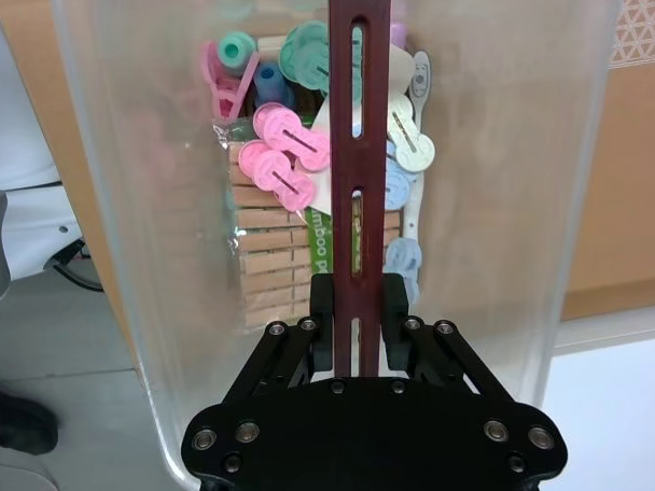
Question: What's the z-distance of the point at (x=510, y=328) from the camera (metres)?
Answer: about 0.392 m

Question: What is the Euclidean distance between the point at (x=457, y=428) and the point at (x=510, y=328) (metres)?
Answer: about 0.314 m

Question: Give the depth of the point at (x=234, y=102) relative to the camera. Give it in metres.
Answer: about 0.275 m

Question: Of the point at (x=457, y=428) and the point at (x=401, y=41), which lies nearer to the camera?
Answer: the point at (x=457, y=428)

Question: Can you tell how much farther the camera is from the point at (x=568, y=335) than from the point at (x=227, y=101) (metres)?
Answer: about 0.102 m

